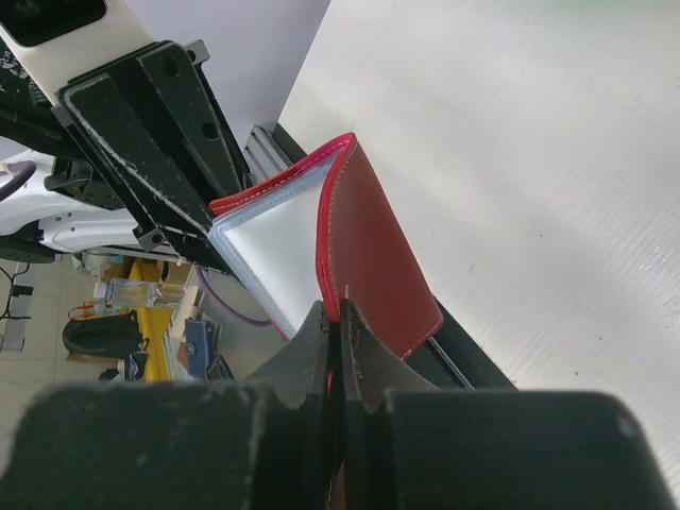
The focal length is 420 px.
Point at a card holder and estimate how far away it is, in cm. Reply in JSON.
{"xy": [315, 234], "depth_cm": 15.3}
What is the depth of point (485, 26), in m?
0.386
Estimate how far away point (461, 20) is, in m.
0.411
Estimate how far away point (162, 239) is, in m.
0.244
